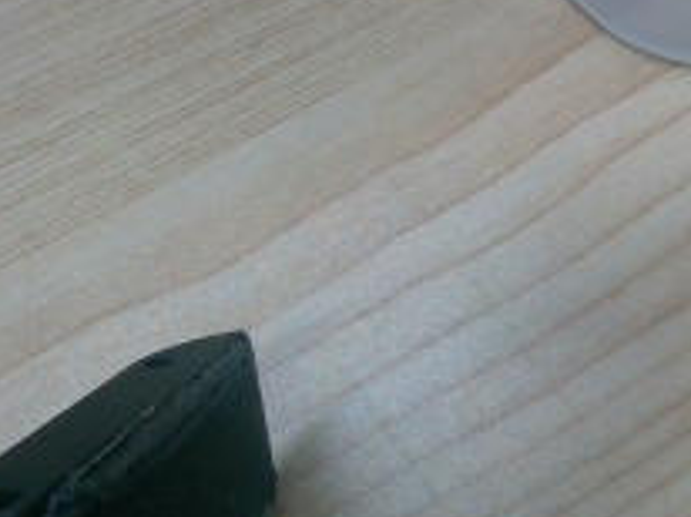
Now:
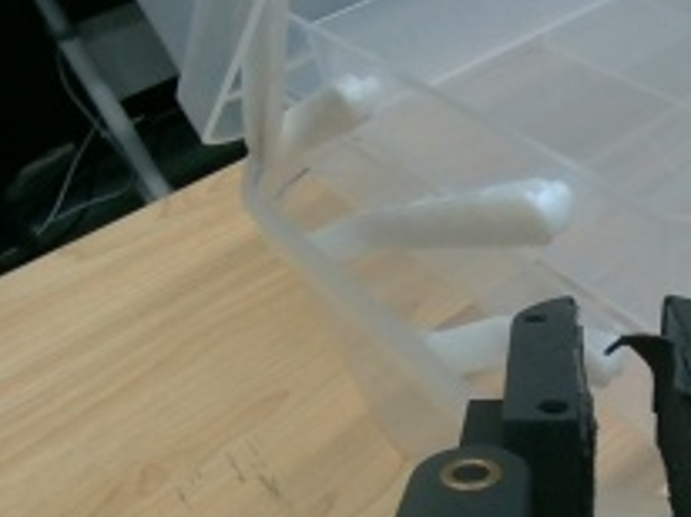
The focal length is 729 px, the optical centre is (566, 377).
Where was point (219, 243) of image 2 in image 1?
out of view
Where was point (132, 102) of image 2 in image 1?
out of view
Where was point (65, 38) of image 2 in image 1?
out of view
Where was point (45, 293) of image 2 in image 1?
out of view
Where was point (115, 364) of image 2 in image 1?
out of view
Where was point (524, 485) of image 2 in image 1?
on the gripper
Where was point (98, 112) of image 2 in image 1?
out of view
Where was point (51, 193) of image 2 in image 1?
out of view
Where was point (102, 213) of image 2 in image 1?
out of view
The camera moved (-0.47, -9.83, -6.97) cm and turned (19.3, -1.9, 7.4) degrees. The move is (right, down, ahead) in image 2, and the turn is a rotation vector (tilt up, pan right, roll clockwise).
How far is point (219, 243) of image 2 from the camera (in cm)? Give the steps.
Same point in image 1: out of view, so can't triangulate
Estimated depth ≈ 36.2 cm
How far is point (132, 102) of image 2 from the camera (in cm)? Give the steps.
Same point in image 1: out of view, so can't triangulate
Estimated depth ≈ 167.4 cm
